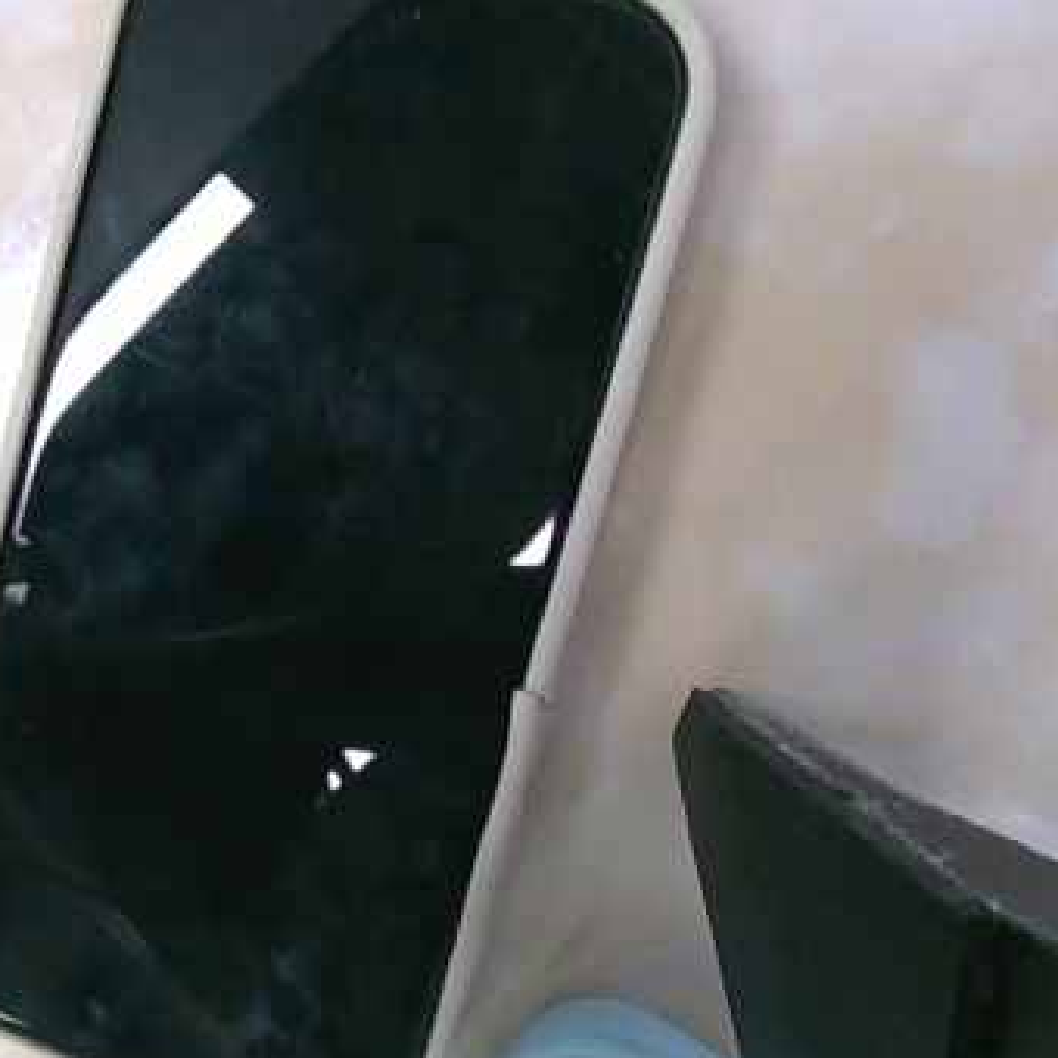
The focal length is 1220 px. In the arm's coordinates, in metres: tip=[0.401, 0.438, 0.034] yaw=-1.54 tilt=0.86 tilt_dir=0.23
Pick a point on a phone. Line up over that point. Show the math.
Phone: pixel (387, 182)
Spot straight below the gripper: (342, 715)
Gap right in the image ≈ 0.005 m
Gap up in the image ≈ 0.064 m
Image right, in the arm's axes = (cos(yaw), sin(yaw)) = (cos(-1.54), sin(-1.54)) = (0.031, -1.000)
Image up, in the arm's axes = (-sin(yaw), cos(yaw)) = (1.000, 0.031)
Move = gap right × image right + gap up × image up = 0.005 × (0.031, -1.000) + 0.064 × (1.000, 0.031) = (0.064, -0.003) m
New position = tip + move = (0.401, 0.438) + (0.064, -0.003) = (0.465, 0.435) m
Length of the move = √(0.064² + (-0.003)²) = 0.064 m
Lined up already (within 0.02 m)? 0.064 ≥ 0.02, so no
